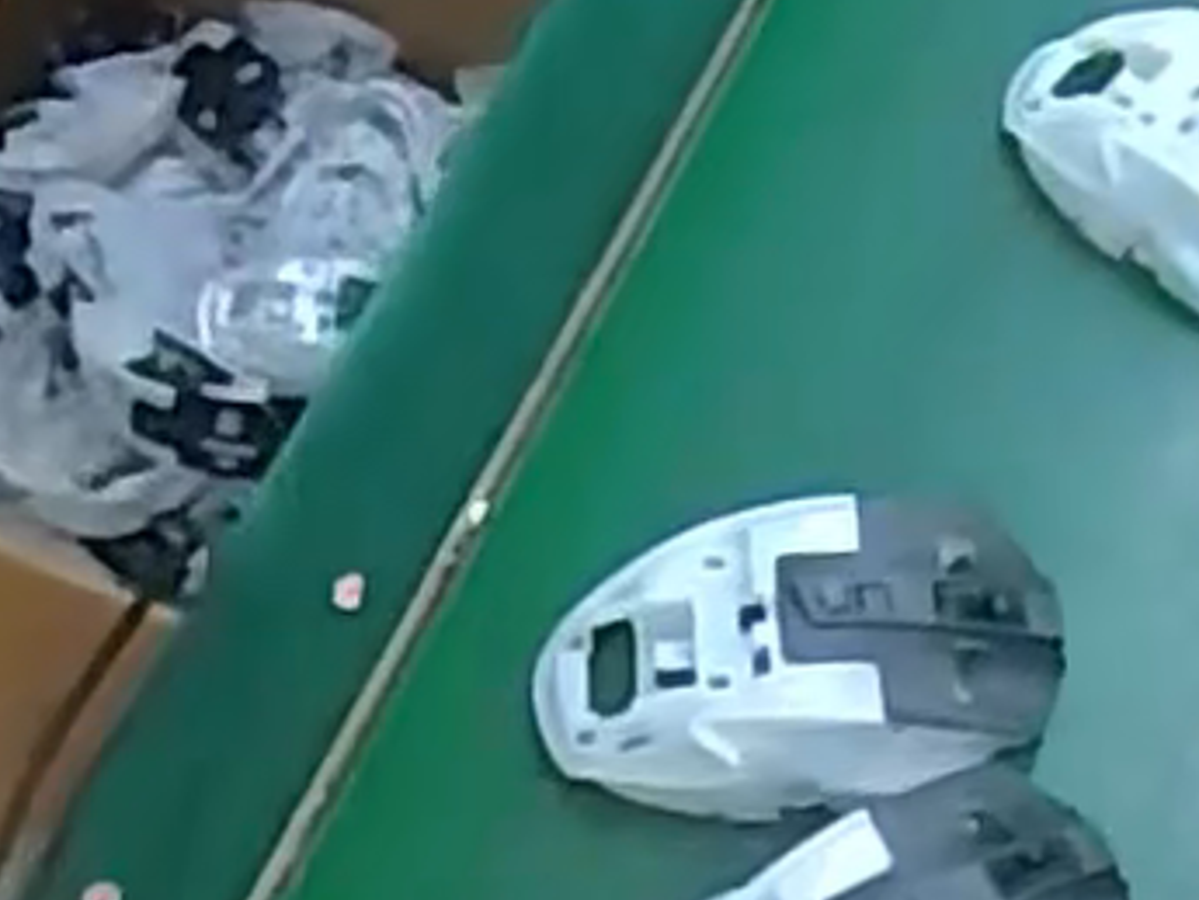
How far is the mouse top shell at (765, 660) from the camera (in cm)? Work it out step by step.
Opposite edges: (534, 731), (1056, 594)
Physical span ~ 12.1 cm
Span in the image = sqrt((1056 - 534)**2 + (731 - 594)**2) = 540 px
Focal length ~ 2290 px
Distance = focal length * physical span / span in the image = 2290 * 12.1 / 540 = 51.3 cm
